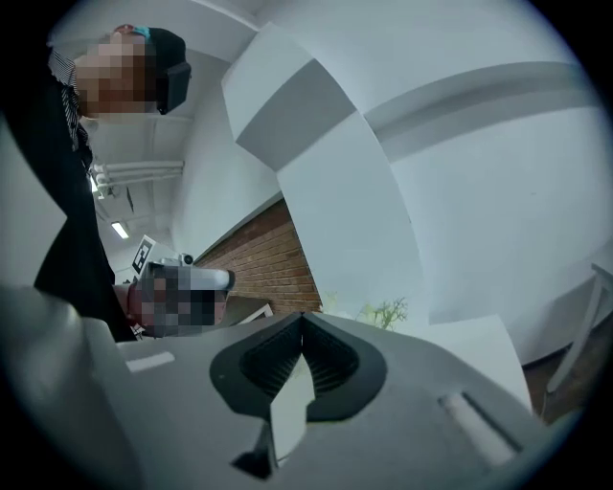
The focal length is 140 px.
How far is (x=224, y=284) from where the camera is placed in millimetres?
173

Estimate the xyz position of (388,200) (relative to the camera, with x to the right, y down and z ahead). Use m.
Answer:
(0.224, -0.122, 0.341)

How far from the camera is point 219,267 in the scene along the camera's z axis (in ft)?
5.335

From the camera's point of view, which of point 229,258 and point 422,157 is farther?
point 229,258

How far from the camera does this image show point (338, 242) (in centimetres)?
47.0

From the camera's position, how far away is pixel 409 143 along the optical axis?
1.193 ft

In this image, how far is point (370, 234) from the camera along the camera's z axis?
39.4 centimetres

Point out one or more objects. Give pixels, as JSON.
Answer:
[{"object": "greenery", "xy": [385, 310]}]

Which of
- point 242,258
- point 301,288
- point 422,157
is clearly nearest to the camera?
point 422,157

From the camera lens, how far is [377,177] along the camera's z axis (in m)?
0.339

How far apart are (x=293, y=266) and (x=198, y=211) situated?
122.2cm

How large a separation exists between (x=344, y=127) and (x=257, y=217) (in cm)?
77.2

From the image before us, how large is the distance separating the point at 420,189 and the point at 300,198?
43.0cm

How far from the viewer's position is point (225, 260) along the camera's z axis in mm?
1457

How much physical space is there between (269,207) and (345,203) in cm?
57.1

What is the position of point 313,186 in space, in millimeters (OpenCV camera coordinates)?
(32, -206, 468)

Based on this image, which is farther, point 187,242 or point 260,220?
point 187,242

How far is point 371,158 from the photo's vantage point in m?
0.333
